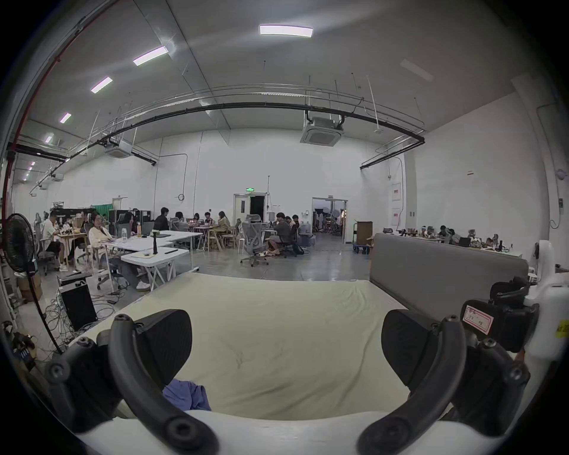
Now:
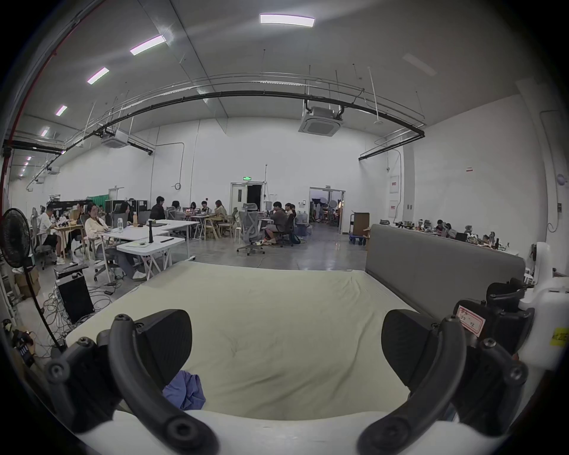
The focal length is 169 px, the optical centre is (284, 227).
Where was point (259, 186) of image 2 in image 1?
[261, 197]
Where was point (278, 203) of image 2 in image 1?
[281, 214]
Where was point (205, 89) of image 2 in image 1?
[208, 101]
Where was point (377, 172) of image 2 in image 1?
[378, 181]
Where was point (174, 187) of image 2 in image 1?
[177, 198]
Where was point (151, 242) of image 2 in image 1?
[155, 253]
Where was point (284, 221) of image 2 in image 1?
[287, 232]
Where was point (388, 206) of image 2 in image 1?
[391, 214]
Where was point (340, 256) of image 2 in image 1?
[343, 266]
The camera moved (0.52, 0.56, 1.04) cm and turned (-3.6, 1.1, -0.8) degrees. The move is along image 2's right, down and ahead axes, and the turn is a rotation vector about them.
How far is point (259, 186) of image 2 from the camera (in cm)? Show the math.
Match in image 1: (261, 197)
Lens distortion: small
Corrected for the turn = (261, 197) rotated by (3.6, -1.1, 0.8) degrees = (258, 185)
Disparity in x = 258 − 259 = -1 px, too small to triangulate
Estimated depth ≈ 725.8 cm
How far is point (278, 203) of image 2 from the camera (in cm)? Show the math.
Match in image 1: (281, 214)
Lens distortion: small
Corrected for the turn = (281, 214) rotated by (3.6, -1.1, 0.8) degrees = (278, 203)
Disparity in x = 278 − 278 = 0 px, too small to triangulate
Estimated depth ≈ 474.6 cm
